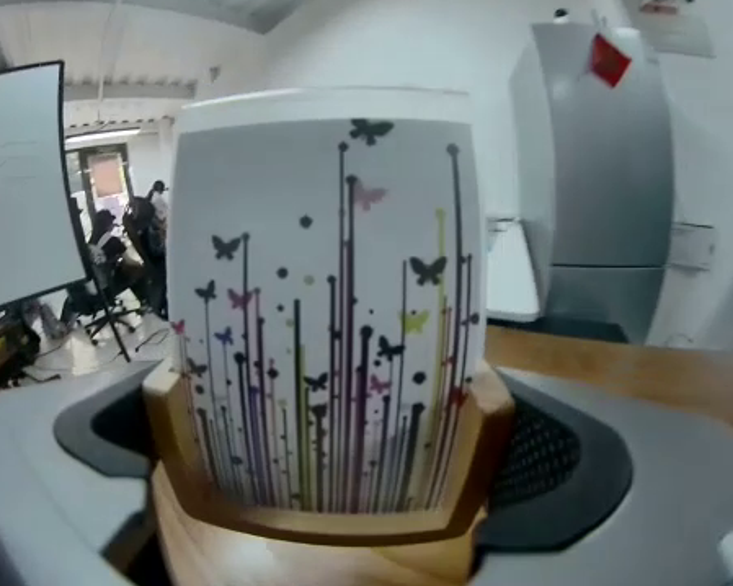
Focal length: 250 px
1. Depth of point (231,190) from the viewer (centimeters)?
6.4
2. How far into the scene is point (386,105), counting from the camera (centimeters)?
6.6
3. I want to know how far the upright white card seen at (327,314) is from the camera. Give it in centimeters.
7.3
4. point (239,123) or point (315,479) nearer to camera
point (239,123)
